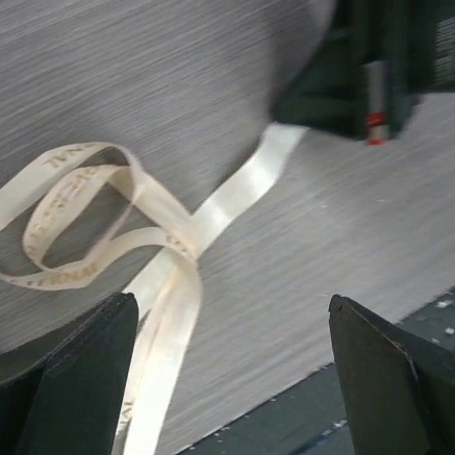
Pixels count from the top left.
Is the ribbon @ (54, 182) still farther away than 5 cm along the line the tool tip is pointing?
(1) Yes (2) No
1

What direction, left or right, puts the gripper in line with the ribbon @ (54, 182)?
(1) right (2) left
2

